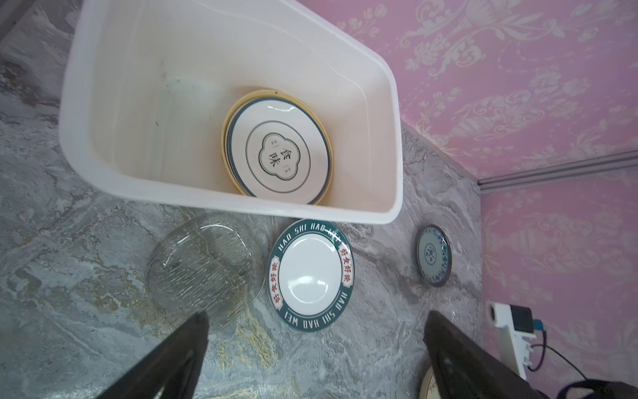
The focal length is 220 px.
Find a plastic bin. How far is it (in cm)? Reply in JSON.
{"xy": [167, 60], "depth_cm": 30.7}
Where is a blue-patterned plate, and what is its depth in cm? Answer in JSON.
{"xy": [433, 248], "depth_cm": 61.7}
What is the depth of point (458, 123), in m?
0.63
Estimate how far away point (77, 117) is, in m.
0.14
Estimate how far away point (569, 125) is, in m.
0.56
